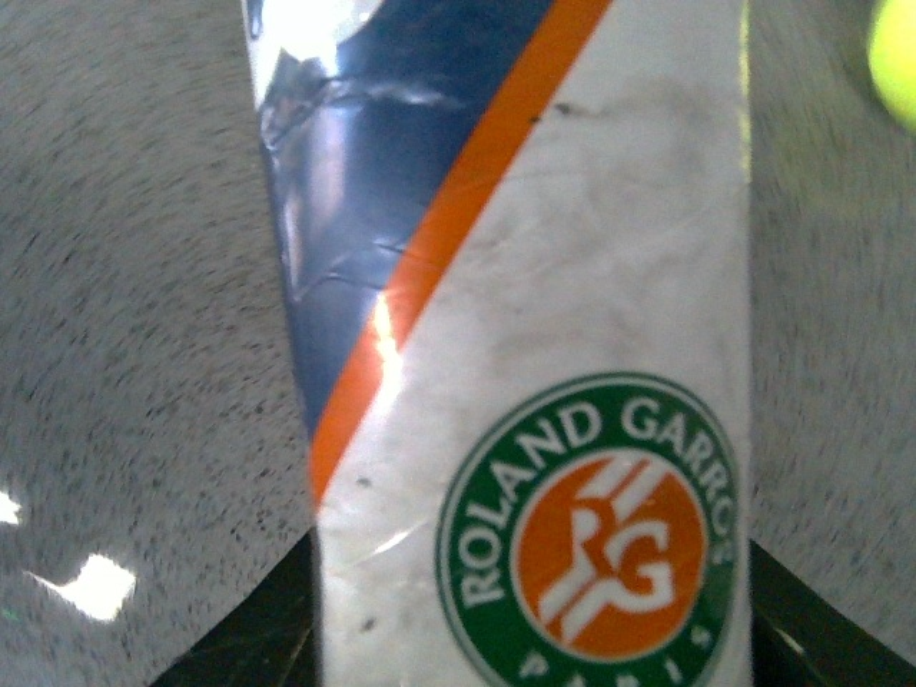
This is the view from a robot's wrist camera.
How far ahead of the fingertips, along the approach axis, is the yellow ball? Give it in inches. 5.5
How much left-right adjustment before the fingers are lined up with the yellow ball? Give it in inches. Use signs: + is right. 5.3
